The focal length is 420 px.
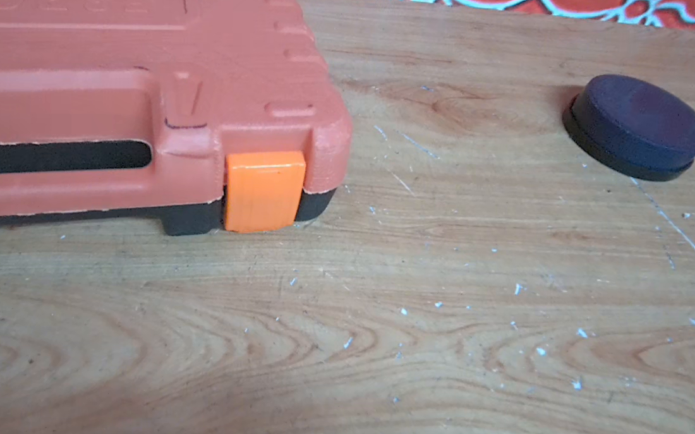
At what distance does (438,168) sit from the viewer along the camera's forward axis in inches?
11.04

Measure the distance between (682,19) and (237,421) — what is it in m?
0.592

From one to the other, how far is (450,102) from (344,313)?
195 mm

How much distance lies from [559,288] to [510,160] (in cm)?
9.2

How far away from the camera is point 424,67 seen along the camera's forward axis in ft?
1.186

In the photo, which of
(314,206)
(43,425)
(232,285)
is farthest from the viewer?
(314,206)

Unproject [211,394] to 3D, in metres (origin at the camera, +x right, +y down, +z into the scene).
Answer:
(-0.053, 0.065, 0.154)

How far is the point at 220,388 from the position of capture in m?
0.157

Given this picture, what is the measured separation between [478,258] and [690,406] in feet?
0.338

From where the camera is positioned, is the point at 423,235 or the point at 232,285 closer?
the point at 232,285

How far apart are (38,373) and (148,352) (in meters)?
0.042

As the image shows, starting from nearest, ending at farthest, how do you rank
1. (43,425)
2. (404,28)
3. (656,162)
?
(43,425), (656,162), (404,28)

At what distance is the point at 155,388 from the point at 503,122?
281 mm

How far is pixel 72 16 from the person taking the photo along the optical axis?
0.190 meters

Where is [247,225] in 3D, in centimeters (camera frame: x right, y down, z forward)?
(-4.8, 0.4, 19.8)

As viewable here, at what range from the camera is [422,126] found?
0.305m

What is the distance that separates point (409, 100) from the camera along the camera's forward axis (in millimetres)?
324

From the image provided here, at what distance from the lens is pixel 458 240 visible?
0.802 ft

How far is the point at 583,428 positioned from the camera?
0.630 ft

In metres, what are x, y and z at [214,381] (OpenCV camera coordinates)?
(-0.053, 0.061, 0.157)

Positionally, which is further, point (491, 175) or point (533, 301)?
point (491, 175)

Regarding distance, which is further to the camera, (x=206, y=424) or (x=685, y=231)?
(x=685, y=231)

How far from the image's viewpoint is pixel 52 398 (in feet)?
0.443
